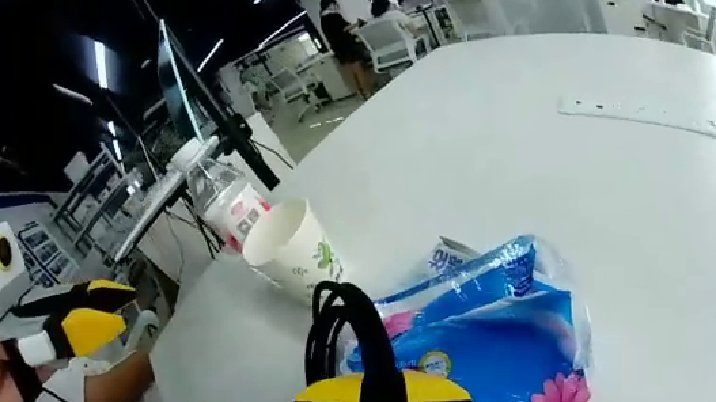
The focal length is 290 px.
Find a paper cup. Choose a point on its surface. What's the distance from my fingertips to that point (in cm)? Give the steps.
Where the fingertips would meet: pixel (397, 362), depth: about 12.8 cm
Paper cup: pixel (287, 245), depth: about 19.7 cm
Forward = object depth - fingertip depth = 19.7 - 12.8 = 6.9 cm
Right of the fingertips: about -7.2 cm
Down from the fingertips: about -5.5 cm
Total distance = sqrt(forward^2 + right^2 + down^2) = sqrt(6.9^2 + (-7.2)^2 + (-5.5)^2) = 11.4 cm
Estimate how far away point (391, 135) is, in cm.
44.0
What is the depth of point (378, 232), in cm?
29.1
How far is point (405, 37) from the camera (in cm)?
221.8
